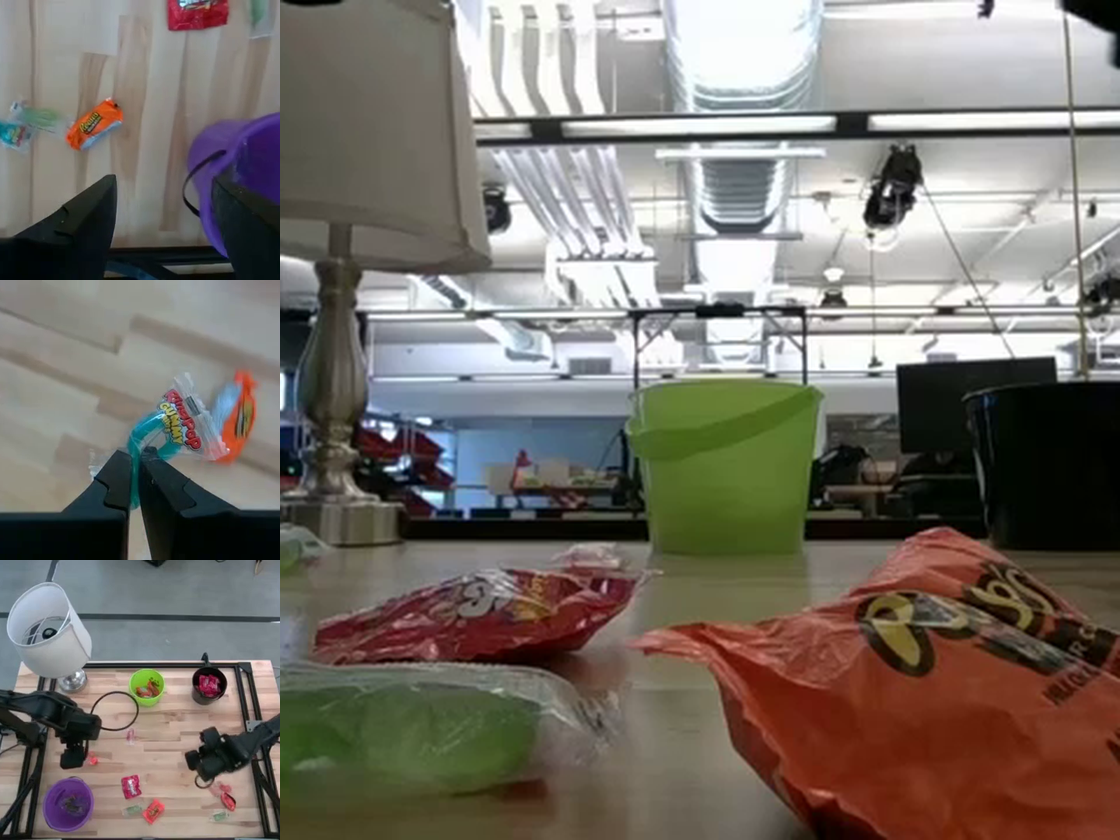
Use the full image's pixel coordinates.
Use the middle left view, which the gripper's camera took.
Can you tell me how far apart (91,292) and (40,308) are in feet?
0.173

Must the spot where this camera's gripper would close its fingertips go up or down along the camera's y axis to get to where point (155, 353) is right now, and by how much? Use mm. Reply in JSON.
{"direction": "up", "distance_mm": 80}

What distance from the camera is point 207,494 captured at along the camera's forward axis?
0.068 metres

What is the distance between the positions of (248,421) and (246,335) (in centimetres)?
7.9

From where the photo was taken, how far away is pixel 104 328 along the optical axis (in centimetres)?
23.9

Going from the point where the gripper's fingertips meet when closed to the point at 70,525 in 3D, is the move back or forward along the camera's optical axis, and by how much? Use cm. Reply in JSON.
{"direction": "back", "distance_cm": 7.5}

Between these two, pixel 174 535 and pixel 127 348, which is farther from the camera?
pixel 127 348

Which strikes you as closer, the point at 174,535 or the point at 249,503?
the point at 174,535

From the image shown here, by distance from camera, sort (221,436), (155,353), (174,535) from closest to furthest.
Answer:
1. (174,535)
2. (221,436)
3. (155,353)

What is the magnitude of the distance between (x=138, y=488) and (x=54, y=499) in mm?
167

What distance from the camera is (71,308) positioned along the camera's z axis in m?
0.241

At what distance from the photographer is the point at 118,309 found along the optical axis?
9.44 inches

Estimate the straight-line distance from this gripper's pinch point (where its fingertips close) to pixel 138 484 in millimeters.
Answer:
16

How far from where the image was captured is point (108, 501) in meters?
0.062

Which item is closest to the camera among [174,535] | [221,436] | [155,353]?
[174,535]

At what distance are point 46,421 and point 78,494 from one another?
7.5 cm

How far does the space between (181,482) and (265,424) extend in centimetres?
18.7

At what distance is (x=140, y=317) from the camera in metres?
0.239

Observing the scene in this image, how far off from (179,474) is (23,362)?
217 mm

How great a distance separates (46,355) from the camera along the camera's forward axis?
239 millimetres

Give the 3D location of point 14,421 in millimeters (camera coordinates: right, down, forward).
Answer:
(-123, 1, 237)

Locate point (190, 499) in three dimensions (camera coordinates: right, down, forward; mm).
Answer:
(12, 20, 65)

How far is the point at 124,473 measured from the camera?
7.9 centimetres

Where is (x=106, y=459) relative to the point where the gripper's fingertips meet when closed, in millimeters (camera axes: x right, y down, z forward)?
(-32, 18, 124)

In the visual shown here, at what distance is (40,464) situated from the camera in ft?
0.770

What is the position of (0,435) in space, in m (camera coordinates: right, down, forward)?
(-0.137, 0.015, 0.237)

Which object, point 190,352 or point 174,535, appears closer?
point 174,535
